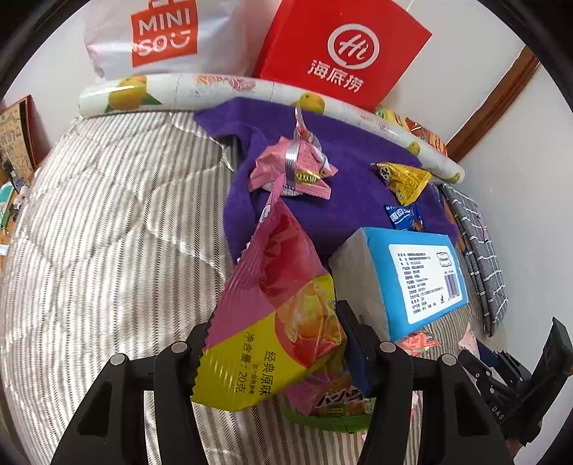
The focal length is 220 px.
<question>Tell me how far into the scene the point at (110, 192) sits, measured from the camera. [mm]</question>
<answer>Maybe 156 mm.</answer>
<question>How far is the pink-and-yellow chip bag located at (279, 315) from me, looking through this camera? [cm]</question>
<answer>That's 9 cm.</answer>
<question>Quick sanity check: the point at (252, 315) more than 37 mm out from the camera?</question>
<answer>yes</answer>
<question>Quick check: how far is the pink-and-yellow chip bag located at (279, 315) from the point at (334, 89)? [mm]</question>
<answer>Best guess: 368 mm.</answer>
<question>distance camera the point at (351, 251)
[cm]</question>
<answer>I'd estimate 17 cm.</answer>
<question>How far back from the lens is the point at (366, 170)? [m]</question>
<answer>Approximately 0.30 m.</answer>
